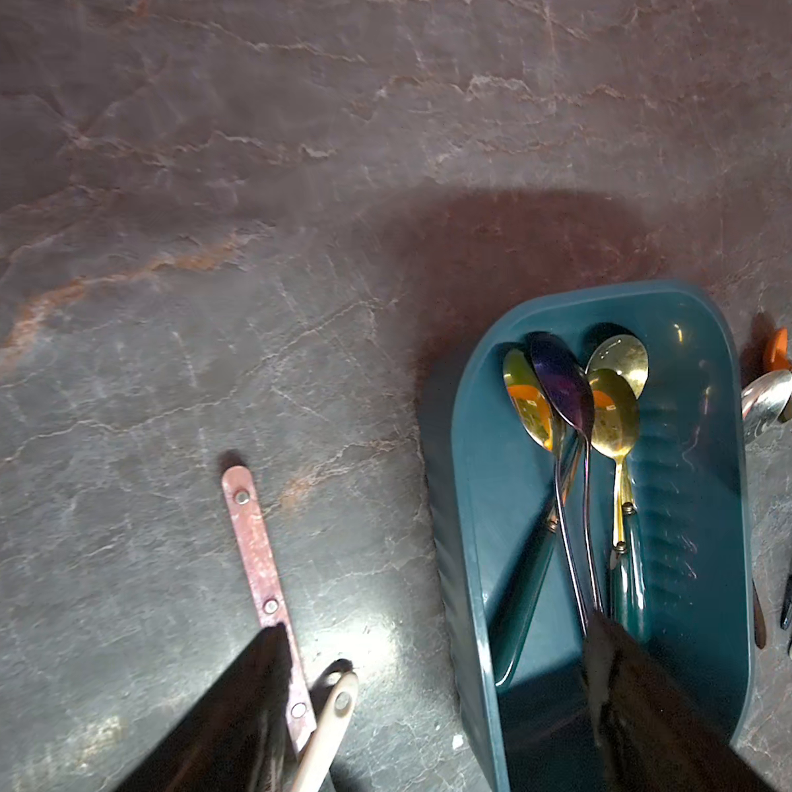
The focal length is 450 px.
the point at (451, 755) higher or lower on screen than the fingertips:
Lower.
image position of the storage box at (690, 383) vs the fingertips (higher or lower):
Higher.
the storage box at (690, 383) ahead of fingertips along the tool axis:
16.2 centimeters.
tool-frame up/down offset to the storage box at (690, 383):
Down 2.0 centimeters.
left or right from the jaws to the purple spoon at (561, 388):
Right.
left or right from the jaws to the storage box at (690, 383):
Right.
